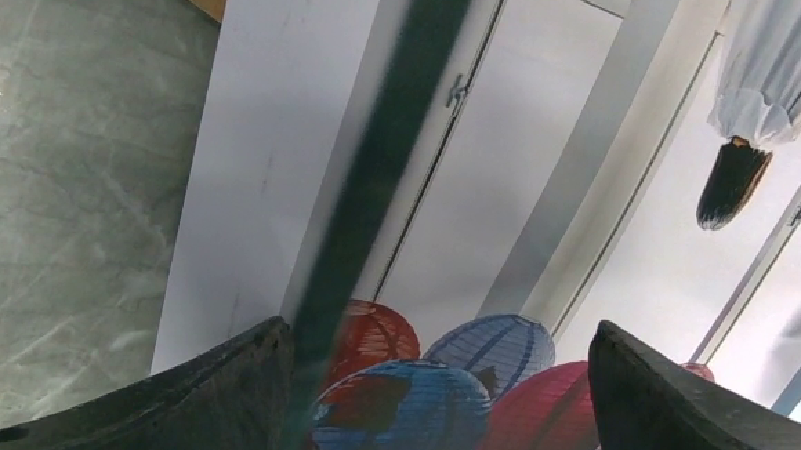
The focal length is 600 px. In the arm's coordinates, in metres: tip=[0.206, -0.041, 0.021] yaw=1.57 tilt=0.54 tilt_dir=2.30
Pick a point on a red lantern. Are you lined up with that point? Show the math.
Red lantern: at (376, 338)
Spot straight below the gripper: (415, 294)
Error right in the picture ≈ -0.011 m
Error up in the picture ≈ -0.012 m
Picture right, in the arm's axes = (cos(yaw), sin(yaw)) = (cos(1.57), sin(1.57)) = (0.001, 1.000)
Picture up, in the arm's axes = (-sin(yaw), cos(yaw)) = (-1.000, 0.001)
Move = error right × picture right + error up × picture up = -0.011 × (0.001, 1.000) + (-0.012) × (-1.000, 0.001) = (0.012, -0.011) m
Goal = tip + move = (0.206, -0.041) + (0.012, -0.011) = (0.218, -0.052) m
Distance to move = √(0.012² + (-0.011)²) = 0.016 m
Lined up (within 0.02 m)? 0.016 < 0.02, so yes
